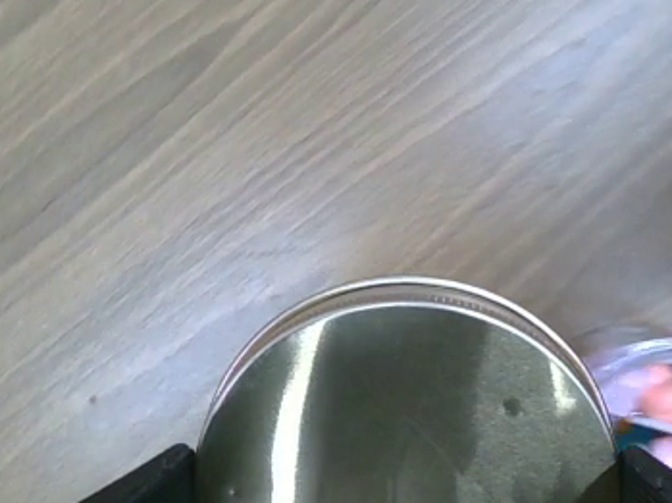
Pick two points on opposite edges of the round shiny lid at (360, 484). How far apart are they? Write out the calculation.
Actual span ≈ 7.6 cm
Opposite edges: (199, 495), (610, 467)
Span in the image = √((610 − 199)² + (495 − 467)²) = 412 px
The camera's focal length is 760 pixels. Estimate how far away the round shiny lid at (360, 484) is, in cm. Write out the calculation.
Depth = focal length × actual span ÷ span in the image = 760 × 7.6 ÷ 412 = 14.0 cm
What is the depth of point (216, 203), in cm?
25.2
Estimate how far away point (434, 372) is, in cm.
13.4
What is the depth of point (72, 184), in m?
0.251
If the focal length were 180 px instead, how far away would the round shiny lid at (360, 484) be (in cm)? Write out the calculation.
Depth = focal length × actual span ÷ span in the image = 180 × 7.6 ÷ 412 = 3.3 cm
